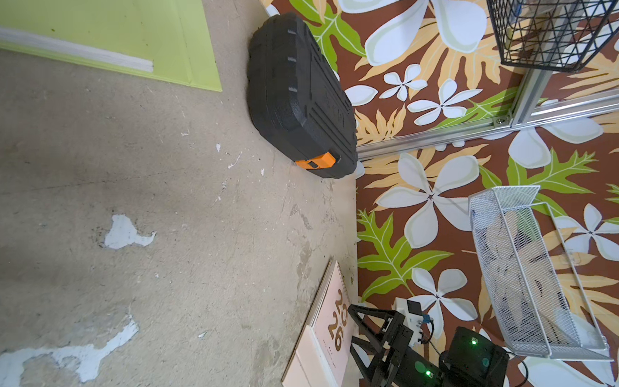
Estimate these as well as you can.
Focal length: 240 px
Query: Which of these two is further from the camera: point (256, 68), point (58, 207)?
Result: point (256, 68)
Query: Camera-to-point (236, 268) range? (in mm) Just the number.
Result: 236
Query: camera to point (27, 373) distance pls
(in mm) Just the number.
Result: 105
